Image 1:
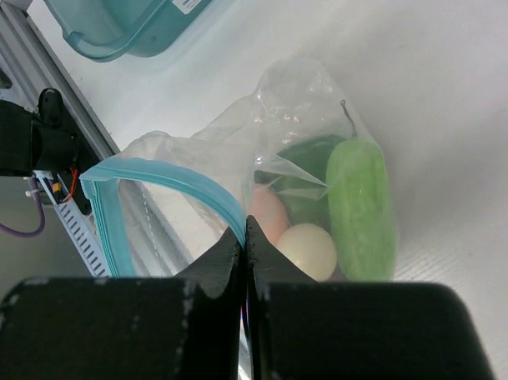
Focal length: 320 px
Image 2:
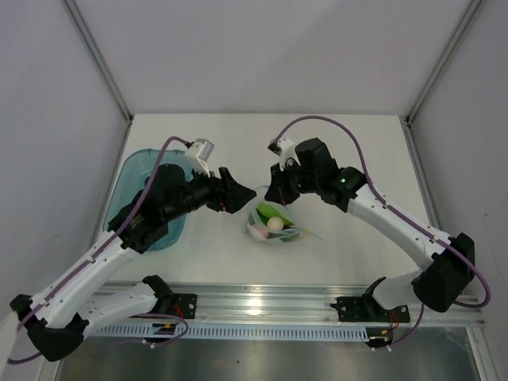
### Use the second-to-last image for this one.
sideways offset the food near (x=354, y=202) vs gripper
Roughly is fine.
4 inches to the right.

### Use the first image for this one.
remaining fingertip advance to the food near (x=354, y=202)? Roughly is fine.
About 4 inches.

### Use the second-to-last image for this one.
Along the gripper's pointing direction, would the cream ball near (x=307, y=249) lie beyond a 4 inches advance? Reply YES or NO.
NO.

